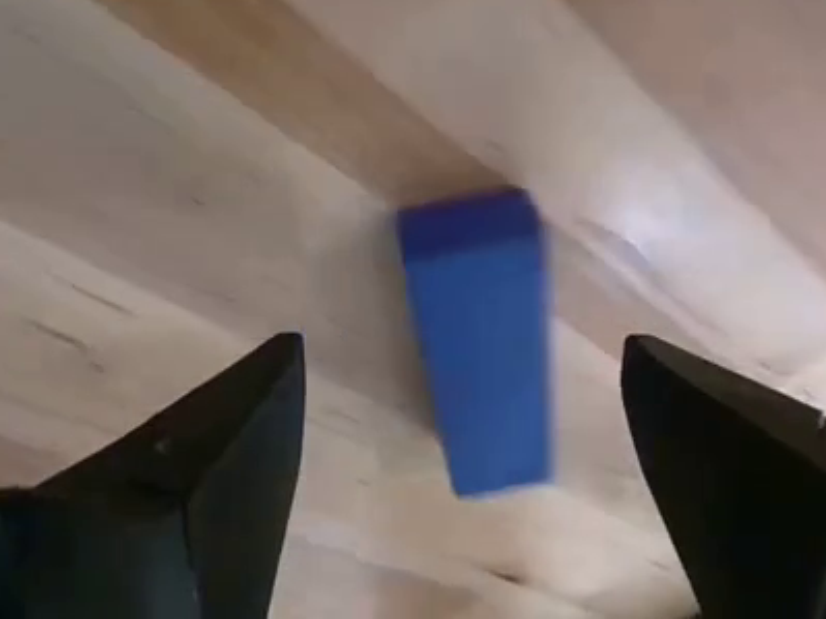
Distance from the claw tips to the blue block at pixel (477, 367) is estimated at 1.1 in.
